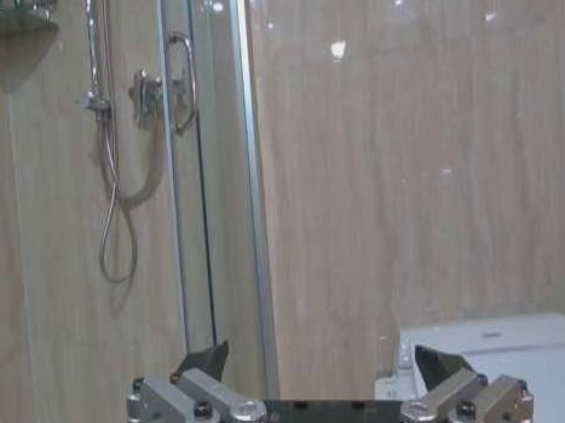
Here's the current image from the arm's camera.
> Depth reading at point 359,51 in cm?
115.8
> In this picture, how far from the camera is point 295,196 in cm?
119.8
> Report the depth value at point 134,224. In cm, please.
129.1
> Nearer to camera: point 78,116, or point 468,145?
point 468,145
> Report the depth value at point 236,196. In cm, please.
119.2
> Work out how far point 321,67 is from the camera's viewpoint. In cm, please.
118.0
